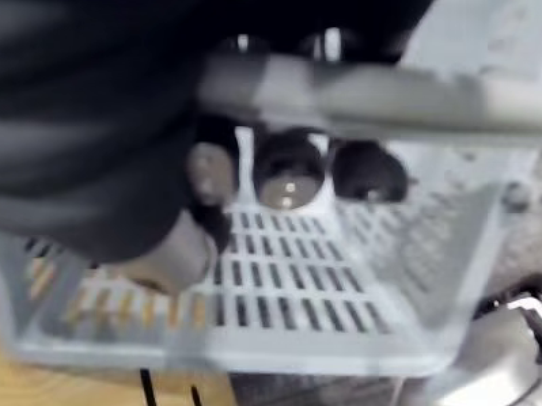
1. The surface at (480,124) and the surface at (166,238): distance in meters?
0.067m
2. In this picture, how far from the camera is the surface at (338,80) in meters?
0.078m
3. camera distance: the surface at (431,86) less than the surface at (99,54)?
no
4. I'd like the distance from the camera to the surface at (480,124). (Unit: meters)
0.088m
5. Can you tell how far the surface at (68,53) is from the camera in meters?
0.044m
